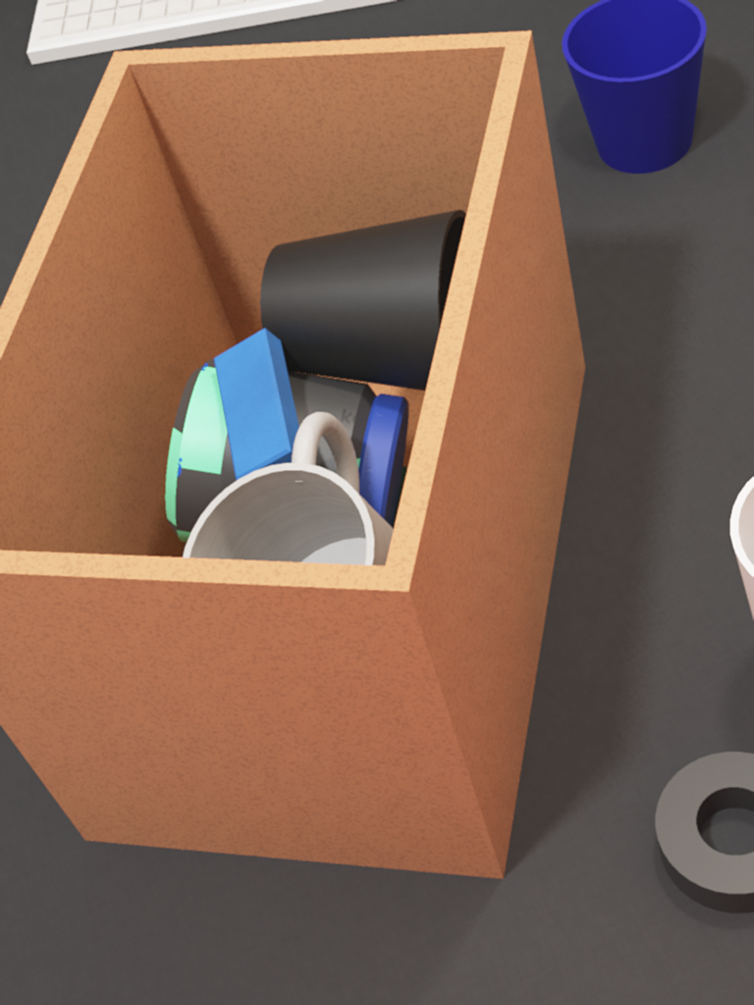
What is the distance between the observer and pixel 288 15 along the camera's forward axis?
1.156 meters

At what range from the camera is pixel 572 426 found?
0.874m

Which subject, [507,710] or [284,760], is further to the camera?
[507,710]

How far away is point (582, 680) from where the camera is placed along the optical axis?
78.7 cm

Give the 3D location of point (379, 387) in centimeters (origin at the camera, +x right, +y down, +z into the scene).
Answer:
(0.1, -6.4, 92.6)

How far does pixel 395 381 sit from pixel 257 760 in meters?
0.184

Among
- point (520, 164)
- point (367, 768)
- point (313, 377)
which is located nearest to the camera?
point (367, 768)

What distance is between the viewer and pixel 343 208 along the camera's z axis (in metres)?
0.834

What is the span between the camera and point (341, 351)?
29.59 inches

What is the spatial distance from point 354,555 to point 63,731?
0.483 ft

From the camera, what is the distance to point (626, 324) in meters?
0.921

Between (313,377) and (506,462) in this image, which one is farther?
(313,377)

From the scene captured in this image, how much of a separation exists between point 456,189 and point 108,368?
188 millimetres

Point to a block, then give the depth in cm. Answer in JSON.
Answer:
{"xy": [257, 403], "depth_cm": 73.2}

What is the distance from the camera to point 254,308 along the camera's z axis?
2.973 feet

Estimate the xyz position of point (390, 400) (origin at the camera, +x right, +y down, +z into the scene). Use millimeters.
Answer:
(6, -47, 770)

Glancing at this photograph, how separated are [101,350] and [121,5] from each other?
50.5cm

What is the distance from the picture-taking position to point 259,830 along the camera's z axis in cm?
74.2
